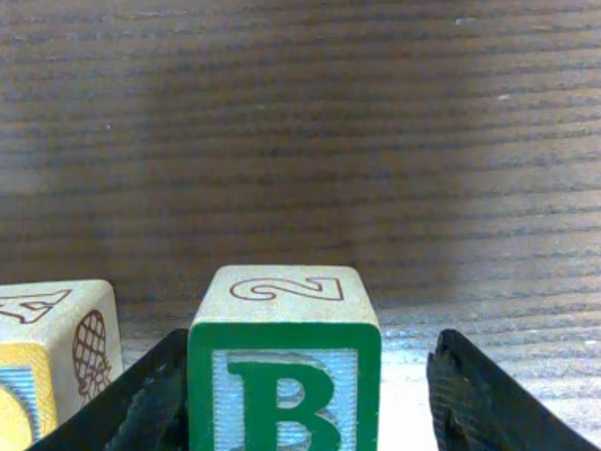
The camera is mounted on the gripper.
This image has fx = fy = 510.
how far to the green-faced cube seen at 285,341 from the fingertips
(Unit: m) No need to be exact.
0.02
